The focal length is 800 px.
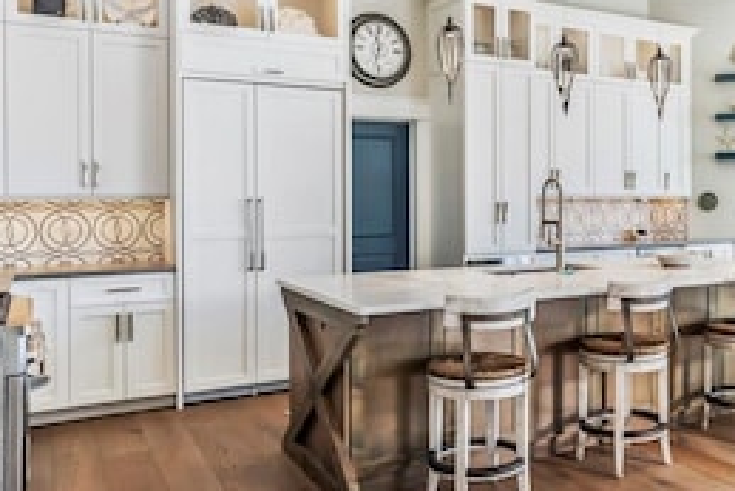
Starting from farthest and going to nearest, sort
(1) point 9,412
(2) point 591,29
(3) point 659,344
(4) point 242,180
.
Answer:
(2) point 591,29
(4) point 242,180
(3) point 659,344
(1) point 9,412

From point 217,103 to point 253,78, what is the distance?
28 centimetres

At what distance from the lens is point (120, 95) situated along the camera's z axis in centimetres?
522

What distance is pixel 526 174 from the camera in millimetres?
6142

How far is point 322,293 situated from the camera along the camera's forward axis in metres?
3.67

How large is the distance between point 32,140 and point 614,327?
3.42 metres

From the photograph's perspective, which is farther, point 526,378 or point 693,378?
point 693,378

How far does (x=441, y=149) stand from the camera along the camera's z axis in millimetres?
6196

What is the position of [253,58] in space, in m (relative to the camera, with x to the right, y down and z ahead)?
(-0.66, -1.19, 5.28)

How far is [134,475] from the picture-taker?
4.13 metres

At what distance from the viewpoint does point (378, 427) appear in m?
3.69

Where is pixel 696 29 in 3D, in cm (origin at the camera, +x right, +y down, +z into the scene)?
(305, -201, 688)

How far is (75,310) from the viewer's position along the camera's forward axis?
16.5ft

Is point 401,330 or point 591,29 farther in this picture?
point 591,29

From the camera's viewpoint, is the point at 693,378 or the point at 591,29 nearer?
the point at 693,378

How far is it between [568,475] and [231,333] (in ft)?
8.05

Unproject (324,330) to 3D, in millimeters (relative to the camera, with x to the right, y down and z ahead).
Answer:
(-150, 370, 3766)

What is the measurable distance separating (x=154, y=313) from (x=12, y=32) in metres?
1.75

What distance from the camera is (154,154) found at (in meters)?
5.31

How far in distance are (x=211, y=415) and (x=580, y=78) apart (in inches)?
146

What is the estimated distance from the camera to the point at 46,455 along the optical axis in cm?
456

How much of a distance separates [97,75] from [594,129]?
3.65m

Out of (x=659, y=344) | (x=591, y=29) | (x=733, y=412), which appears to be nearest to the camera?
(x=659, y=344)
